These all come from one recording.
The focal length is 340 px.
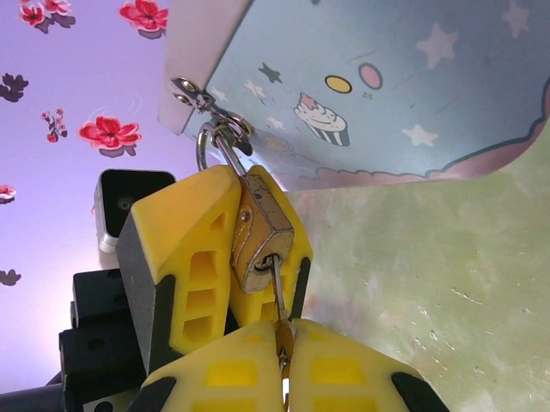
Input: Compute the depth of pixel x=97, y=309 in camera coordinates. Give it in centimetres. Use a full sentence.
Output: Pixel x=97, y=309 has a depth from the camera of 13.8 cm.
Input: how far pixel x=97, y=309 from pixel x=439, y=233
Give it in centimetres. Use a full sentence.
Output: A straight line from pixel x=97, y=309 to pixel x=439, y=233 would be 16.4 cm long.
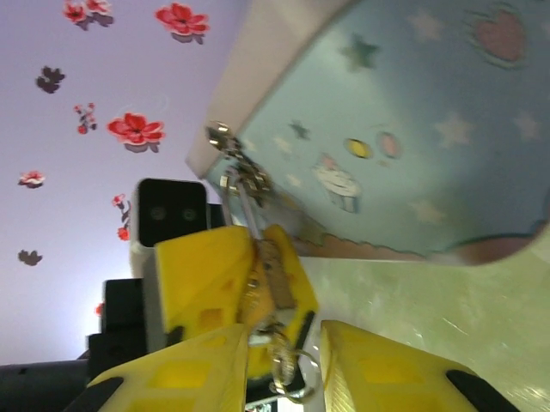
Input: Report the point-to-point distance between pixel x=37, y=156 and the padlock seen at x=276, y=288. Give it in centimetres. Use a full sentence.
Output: The padlock seen at x=276, y=288 lies at a distance from pixel x=37, y=156 of about 78.0 cm.
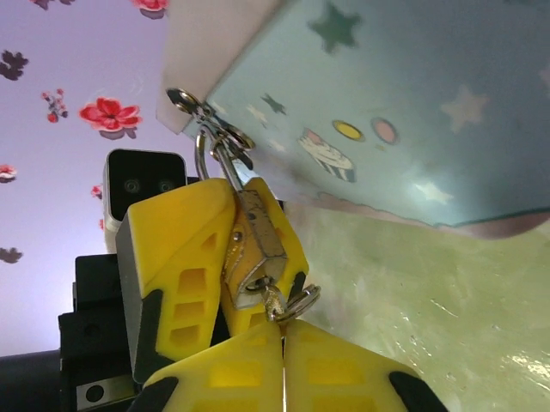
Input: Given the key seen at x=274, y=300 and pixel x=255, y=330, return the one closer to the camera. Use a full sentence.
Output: Looking at the key seen at x=274, y=300 and pixel x=255, y=330, what sits nearer the lens is pixel x=255, y=330.
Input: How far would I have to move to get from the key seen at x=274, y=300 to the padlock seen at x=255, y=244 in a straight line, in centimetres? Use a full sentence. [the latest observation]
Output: Measured in 3D, the distance from the key seen at x=274, y=300 to the padlock seen at x=255, y=244 is 2.6 cm.
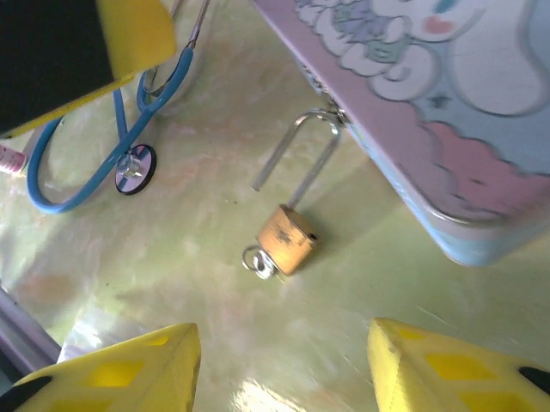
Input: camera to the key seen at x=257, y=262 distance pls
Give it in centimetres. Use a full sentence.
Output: The z-distance from the camera to the key seen at x=257, y=262 is 19.7 cm.
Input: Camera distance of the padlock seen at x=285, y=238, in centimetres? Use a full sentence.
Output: The padlock seen at x=285, y=238 appears at a camera distance of 17.6 cm.
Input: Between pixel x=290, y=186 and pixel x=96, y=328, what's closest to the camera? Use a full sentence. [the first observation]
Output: Comparing pixel x=290, y=186 and pixel x=96, y=328, the smaller distance from the camera belongs to pixel x=96, y=328.
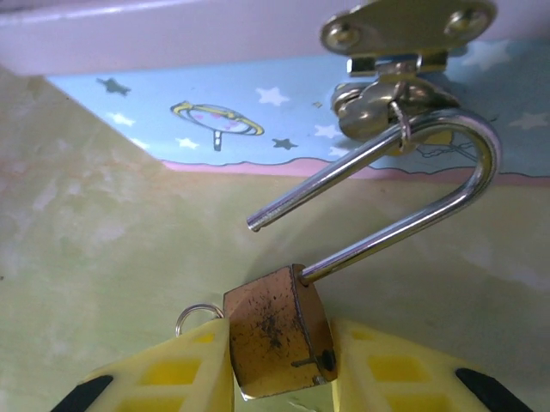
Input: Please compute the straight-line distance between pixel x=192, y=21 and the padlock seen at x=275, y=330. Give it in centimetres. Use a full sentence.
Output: distance from pixel x=192, y=21 to the padlock seen at x=275, y=330 is roughly 6.8 cm
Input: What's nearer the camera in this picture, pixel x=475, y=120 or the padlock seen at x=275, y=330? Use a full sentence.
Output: Between pixel x=475, y=120 and the padlock seen at x=275, y=330, the lens is nearest to pixel x=475, y=120.
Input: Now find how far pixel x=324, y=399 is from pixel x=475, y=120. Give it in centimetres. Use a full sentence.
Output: The distance of pixel x=475, y=120 from pixel x=324, y=399 is about 8.0 cm.
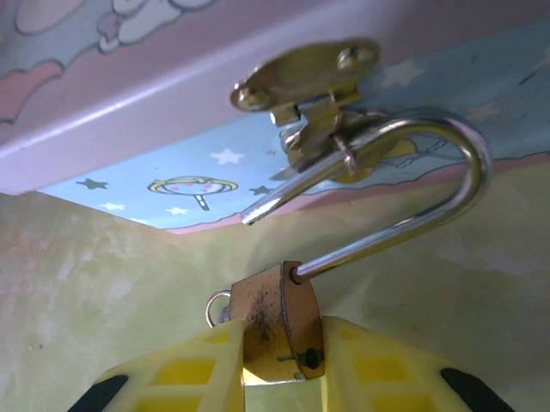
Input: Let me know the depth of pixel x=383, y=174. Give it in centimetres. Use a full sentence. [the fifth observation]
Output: Pixel x=383, y=174 has a depth from the camera of 10.3 cm.
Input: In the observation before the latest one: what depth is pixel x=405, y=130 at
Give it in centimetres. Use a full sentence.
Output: Pixel x=405, y=130 is at a depth of 6.5 cm.
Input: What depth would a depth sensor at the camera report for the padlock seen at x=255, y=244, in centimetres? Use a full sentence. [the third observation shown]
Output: Seen from the camera, the padlock seen at x=255, y=244 lies at a depth of 9.3 cm.
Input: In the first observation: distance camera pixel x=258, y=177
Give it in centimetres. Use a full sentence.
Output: The estimated depth of pixel x=258, y=177 from the camera is 10.7 cm.
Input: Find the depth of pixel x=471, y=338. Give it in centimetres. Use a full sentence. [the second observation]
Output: Pixel x=471, y=338 lies at roughly 17.3 cm from the camera.
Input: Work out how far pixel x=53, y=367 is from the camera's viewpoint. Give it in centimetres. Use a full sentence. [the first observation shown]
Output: Pixel x=53, y=367 is at a depth of 67.4 cm.
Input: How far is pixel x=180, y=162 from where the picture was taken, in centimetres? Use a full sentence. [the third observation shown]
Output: In camera coordinates, pixel x=180, y=162 has a depth of 19.5 cm.
